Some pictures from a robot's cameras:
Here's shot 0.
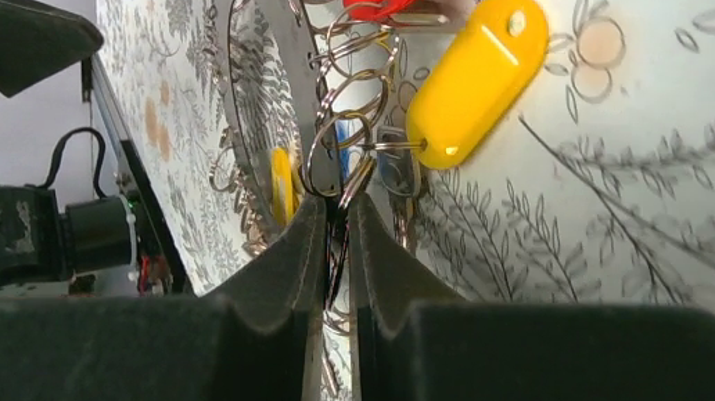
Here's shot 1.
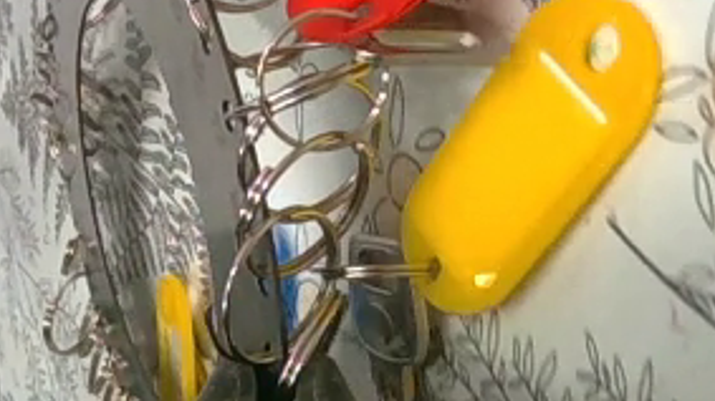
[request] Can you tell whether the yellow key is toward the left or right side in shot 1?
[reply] Right
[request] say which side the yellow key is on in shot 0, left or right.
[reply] Right
